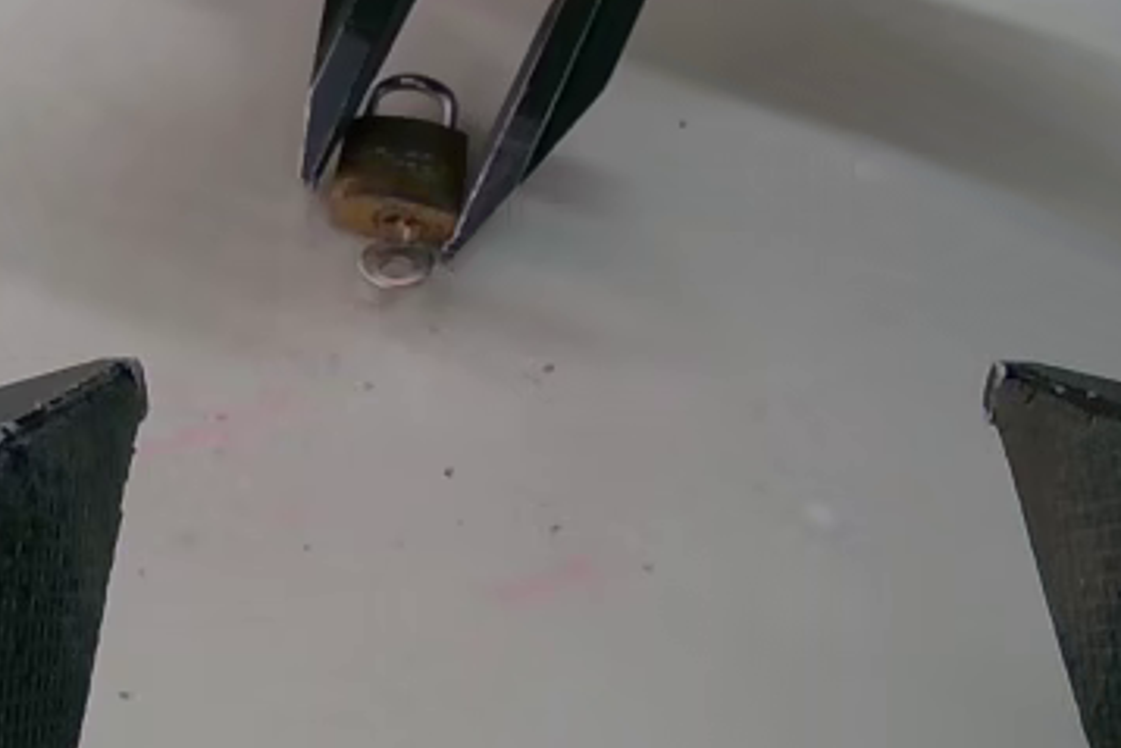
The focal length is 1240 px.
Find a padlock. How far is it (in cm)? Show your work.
Pixel: (402, 164)
Edge pixels: (342, 139), (464, 180)
Apparent span = √((464 - 342)² + (180 - 139)²) = 129 px
Real span ≈ 2.3 cm
Distance from the camera = focal length × real span / apparent span = 1240 × 2.3 / 129 = 22.1 cm
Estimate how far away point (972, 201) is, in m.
0.256
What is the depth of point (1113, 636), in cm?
8.2
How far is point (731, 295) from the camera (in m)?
0.220
